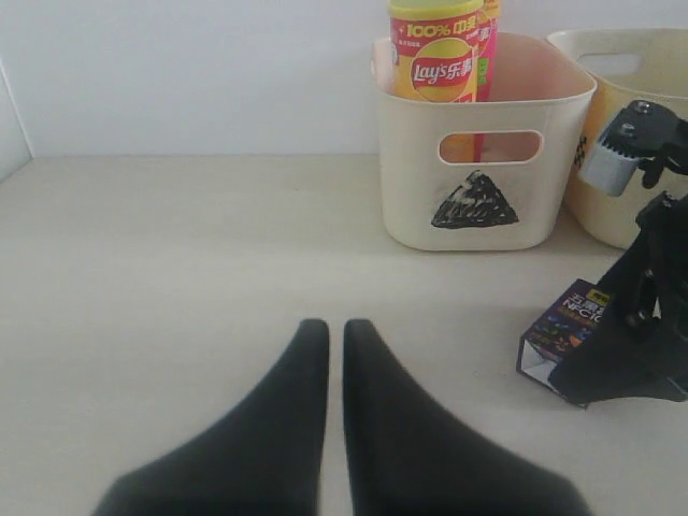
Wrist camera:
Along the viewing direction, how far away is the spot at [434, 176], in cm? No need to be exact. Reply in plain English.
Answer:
About 44 centimetres from the camera.
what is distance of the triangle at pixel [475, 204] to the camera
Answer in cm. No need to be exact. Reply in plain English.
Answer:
The triangle at pixel [475, 204] sits about 45 centimetres away.
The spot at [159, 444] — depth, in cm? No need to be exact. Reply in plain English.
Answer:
The spot at [159, 444] sits about 32 centimetres away.
